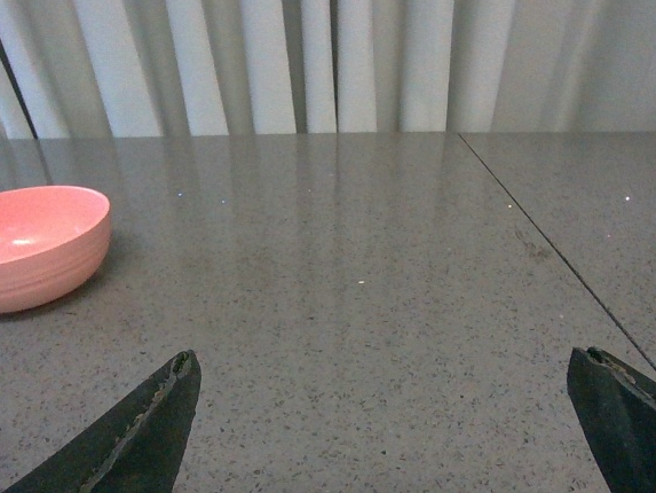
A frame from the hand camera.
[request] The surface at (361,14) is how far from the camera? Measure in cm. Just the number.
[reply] 64.1
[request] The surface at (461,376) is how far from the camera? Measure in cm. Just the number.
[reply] 25.7
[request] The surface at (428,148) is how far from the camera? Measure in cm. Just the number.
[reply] 64.7
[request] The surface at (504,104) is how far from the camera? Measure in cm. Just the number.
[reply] 72.5
